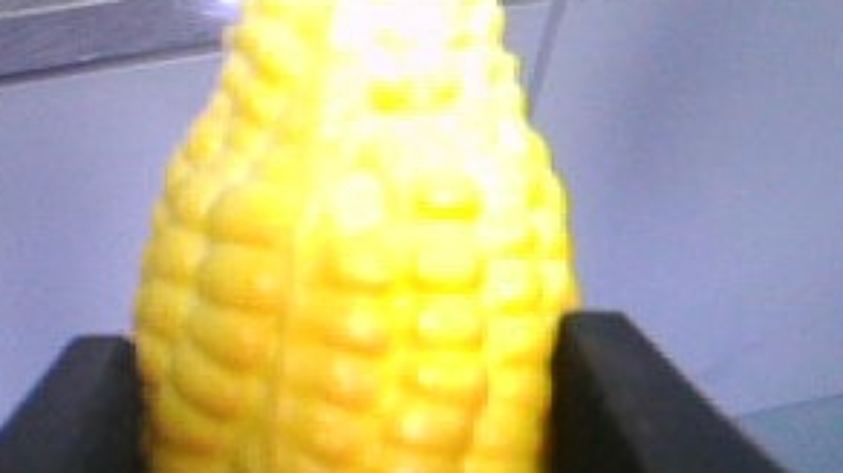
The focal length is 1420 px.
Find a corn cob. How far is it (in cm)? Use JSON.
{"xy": [356, 266], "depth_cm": 10.4}
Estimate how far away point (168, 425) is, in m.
0.11
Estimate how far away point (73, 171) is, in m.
0.76
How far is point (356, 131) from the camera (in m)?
0.11
